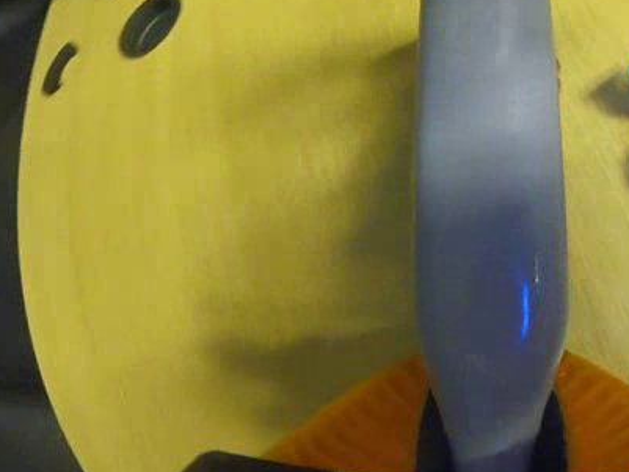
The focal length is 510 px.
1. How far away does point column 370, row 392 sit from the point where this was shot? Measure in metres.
0.123 m
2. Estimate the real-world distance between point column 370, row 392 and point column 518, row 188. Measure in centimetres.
6.9 cm
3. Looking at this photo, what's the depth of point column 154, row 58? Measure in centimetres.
29.2 cm
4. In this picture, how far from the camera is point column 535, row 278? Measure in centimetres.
9.2 cm
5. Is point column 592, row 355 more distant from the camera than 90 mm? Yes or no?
yes
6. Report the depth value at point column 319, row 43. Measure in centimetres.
23.0 cm
